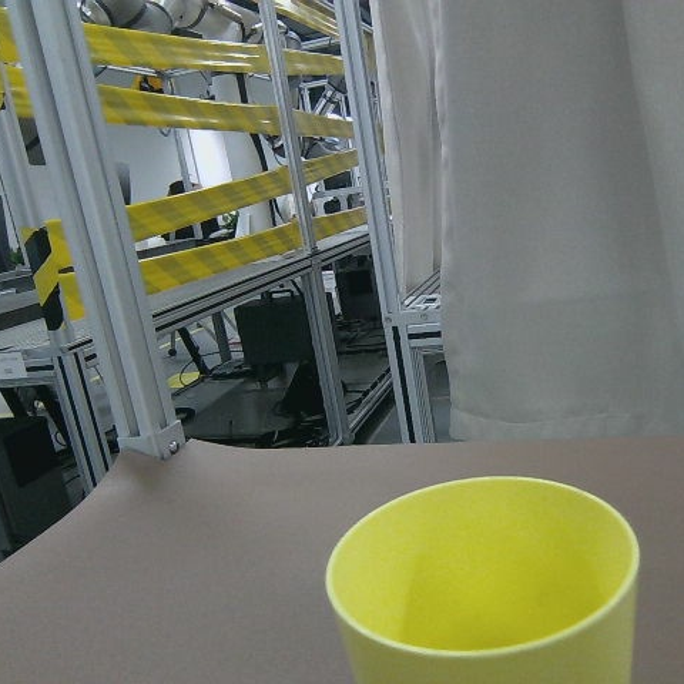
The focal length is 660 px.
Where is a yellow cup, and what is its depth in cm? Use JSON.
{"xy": [480, 580], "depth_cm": 20.3}
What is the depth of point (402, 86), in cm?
113.4
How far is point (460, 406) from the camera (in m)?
1.048
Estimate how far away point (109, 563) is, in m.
0.362
